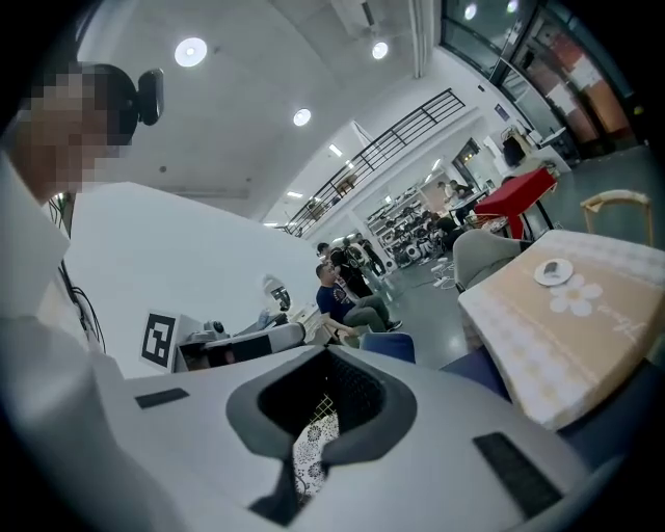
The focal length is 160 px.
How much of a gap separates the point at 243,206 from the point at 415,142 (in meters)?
6.564

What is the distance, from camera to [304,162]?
5.021m

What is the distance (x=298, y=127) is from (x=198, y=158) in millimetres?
3199

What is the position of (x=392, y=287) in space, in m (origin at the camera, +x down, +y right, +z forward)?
(0.399, 1.447, 3.333)

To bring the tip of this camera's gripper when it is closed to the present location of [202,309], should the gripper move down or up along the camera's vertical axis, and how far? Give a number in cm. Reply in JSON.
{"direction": "down", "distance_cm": 36.3}

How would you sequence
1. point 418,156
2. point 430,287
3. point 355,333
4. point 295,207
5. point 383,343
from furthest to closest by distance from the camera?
point 295,207
point 418,156
point 430,287
point 355,333
point 383,343

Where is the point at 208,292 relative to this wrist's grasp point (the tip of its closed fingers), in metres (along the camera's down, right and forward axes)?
(0.206, -1.330, 1.402)

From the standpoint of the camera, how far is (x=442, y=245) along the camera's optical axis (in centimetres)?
288.7

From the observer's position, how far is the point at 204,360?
4.73 inches

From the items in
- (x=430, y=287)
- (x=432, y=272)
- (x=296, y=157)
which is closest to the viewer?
(x=430, y=287)

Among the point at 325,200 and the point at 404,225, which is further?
the point at 325,200

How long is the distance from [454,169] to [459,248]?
659.7 cm

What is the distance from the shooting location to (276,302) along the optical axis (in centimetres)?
216.4

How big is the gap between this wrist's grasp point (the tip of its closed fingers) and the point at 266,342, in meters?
0.066

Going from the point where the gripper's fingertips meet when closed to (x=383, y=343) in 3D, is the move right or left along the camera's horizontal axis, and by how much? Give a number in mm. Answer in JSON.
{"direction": "right", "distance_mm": 224}

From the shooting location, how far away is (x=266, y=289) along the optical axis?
215.9cm

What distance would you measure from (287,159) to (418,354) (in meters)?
6.288

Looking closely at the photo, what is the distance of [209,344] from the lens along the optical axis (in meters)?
0.126

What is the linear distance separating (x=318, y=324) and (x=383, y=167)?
4.383 meters

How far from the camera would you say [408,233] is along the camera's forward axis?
4.295m

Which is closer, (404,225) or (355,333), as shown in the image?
(355,333)

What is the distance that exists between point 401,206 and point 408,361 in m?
4.733

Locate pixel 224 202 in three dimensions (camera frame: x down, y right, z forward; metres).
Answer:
(-2.677, -4.055, 5.295)

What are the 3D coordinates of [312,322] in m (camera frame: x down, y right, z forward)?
(0.690, -0.196, 1.969)

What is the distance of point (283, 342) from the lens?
147 mm

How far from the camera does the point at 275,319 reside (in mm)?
1145

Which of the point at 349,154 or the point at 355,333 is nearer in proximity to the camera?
the point at 355,333
